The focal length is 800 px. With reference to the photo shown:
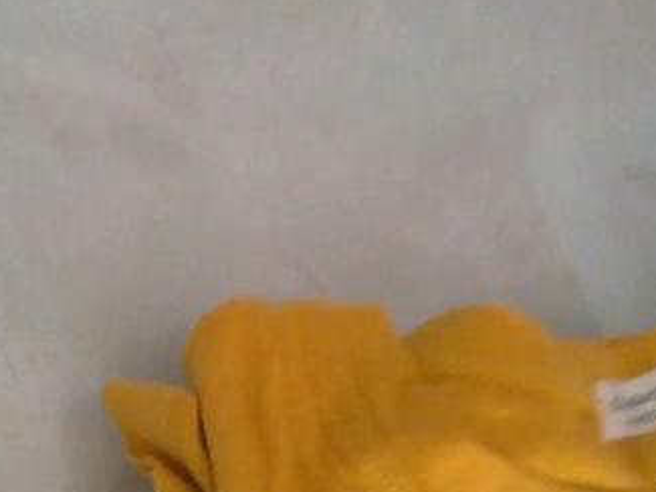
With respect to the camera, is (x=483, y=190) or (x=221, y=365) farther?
(x=483, y=190)

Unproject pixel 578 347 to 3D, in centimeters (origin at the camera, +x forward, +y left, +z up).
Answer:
(23.7, -7.2, -3.0)

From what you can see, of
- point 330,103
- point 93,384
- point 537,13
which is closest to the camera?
point 93,384

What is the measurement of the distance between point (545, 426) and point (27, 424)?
13.0cm

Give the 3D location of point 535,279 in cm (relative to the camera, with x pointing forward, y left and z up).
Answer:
(31.3, -7.9, -1.3)

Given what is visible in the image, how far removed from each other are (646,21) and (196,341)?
12.57 inches

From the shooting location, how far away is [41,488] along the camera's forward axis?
188mm

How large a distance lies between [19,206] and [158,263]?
4.2 centimetres

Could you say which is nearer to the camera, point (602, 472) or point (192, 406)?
point (192, 406)

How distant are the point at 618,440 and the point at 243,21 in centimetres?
17.5

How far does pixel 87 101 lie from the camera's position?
228mm

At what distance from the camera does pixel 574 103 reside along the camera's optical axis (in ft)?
1.18

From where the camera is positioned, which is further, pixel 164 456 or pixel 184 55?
pixel 184 55

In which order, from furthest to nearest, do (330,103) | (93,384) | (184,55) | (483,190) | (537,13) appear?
(537,13) → (483,190) → (330,103) → (184,55) → (93,384)

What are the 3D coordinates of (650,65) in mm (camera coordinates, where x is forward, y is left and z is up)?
(403, -152, 85)

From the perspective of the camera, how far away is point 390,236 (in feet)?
0.91

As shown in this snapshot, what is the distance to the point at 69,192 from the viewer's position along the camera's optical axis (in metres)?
0.22

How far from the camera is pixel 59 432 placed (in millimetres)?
195

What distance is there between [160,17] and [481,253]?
0.462 feet

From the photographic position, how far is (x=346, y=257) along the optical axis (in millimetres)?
265

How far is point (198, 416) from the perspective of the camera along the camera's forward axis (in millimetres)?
178

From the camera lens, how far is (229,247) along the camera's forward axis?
9.46 inches

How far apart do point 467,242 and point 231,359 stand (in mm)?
140
